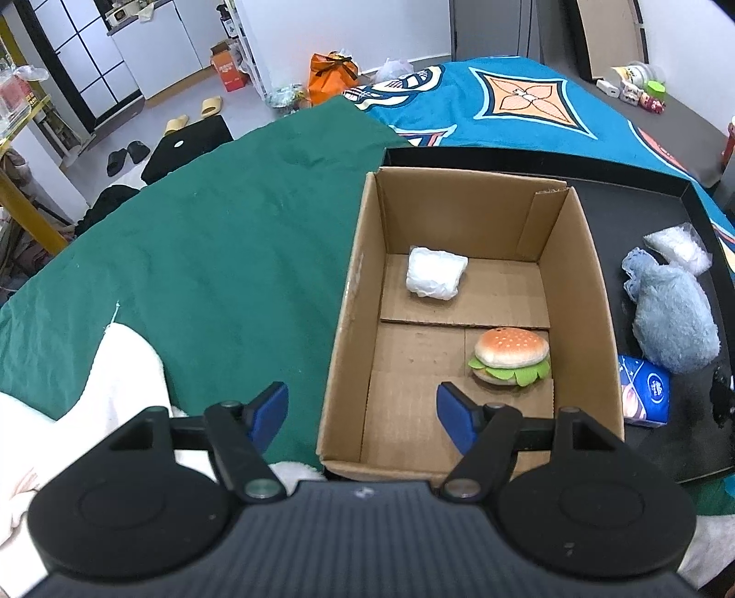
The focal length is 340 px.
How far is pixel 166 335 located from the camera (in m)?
0.327

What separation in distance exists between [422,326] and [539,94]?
46.5 cm

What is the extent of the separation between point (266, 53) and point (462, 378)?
1.463 m

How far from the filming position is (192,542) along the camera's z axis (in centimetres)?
4.1

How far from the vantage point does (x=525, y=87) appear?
43.9 cm

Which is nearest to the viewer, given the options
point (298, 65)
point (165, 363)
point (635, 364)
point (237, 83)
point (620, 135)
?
point (635, 364)

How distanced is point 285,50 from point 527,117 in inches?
46.74

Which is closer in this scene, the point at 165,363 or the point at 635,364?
the point at 635,364

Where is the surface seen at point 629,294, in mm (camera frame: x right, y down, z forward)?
(245, -11, 243)

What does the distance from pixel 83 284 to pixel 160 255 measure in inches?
6.81

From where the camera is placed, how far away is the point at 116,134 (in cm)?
180.3

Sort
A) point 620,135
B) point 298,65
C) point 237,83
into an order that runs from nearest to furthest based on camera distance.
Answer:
point 620,135
point 298,65
point 237,83

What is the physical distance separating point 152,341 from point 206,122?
101.7 centimetres

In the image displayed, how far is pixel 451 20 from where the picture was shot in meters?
1.159

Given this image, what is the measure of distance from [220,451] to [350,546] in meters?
0.041

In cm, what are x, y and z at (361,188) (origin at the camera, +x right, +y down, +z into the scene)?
(0.0, -13.5, 37.6)

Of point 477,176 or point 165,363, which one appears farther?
point 165,363

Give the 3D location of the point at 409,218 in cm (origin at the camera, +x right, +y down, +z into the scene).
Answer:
(3.8, -6.9, 26.3)

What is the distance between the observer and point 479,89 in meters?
0.448

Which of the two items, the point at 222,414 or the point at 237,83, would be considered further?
the point at 237,83

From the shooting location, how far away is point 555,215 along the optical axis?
22.8 cm

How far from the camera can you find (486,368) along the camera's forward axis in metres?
0.211

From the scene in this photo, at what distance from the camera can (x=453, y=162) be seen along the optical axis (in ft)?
1.160
